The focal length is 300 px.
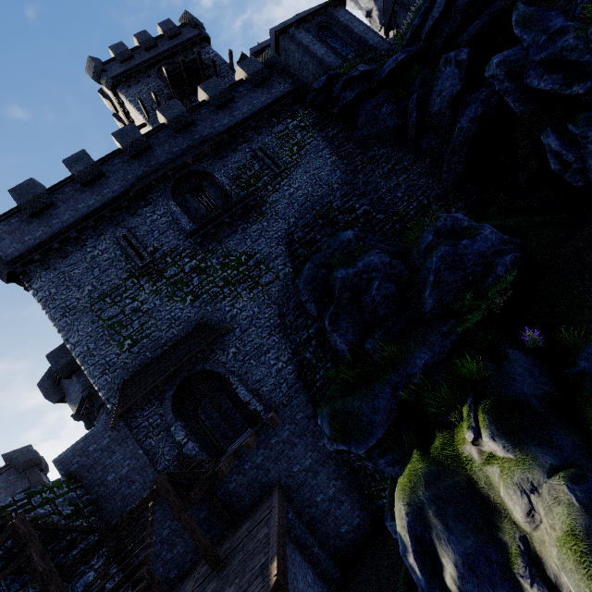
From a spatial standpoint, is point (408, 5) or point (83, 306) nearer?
point (83, 306)

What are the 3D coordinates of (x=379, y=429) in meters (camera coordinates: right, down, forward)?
(2.47, 3.94, 8.72)

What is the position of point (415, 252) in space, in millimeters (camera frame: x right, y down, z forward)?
(5033, -1846, 12438)

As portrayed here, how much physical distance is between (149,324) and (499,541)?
14660 millimetres

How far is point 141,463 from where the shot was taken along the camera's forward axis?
12.7 meters

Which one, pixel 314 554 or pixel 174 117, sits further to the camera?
pixel 174 117

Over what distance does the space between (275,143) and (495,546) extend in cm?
1969

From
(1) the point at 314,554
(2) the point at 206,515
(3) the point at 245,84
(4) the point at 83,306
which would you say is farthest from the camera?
(3) the point at 245,84

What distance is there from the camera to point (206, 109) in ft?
60.1

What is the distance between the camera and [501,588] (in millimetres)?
5465

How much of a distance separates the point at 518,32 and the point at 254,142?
13.1 m

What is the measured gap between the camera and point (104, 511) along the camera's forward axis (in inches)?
476

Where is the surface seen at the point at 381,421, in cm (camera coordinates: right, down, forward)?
(255, 373, 880)

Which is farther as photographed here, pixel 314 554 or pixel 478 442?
pixel 314 554

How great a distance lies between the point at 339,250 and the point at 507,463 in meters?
9.53

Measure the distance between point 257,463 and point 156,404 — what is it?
5278 mm

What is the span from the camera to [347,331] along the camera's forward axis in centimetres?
1179

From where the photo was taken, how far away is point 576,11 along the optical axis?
411 inches

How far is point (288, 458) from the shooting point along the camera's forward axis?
42.7 feet

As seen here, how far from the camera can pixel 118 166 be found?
1677 centimetres

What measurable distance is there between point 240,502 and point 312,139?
1979 cm

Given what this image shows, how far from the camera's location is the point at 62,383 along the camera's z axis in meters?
19.0

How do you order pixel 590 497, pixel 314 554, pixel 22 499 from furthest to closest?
pixel 314 554 > pixel 22 499 > pixel 590 497
